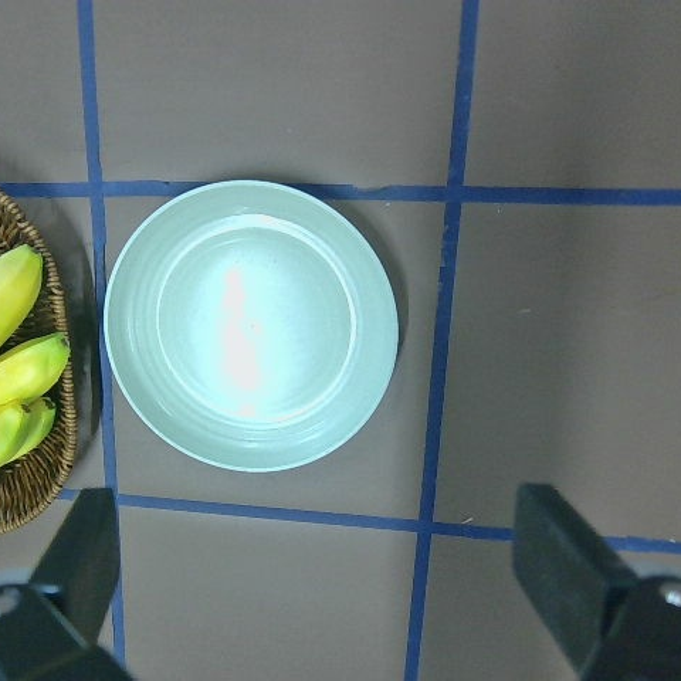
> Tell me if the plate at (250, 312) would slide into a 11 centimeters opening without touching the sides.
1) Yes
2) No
2
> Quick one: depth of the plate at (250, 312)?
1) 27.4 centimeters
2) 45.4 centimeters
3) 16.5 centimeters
2
